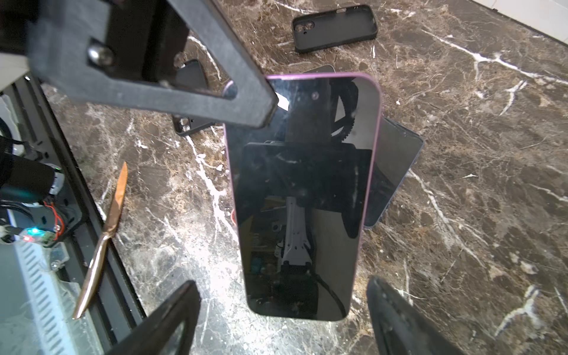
Horizontal side of the fingertips where the black case seen at 335,27 appears: right
The black case seen at 335,27 reaches the purple-edged phone seen at 301,196 after moving, by the camera's directions, 86 mm left, 268 mm down and 263 mm back.
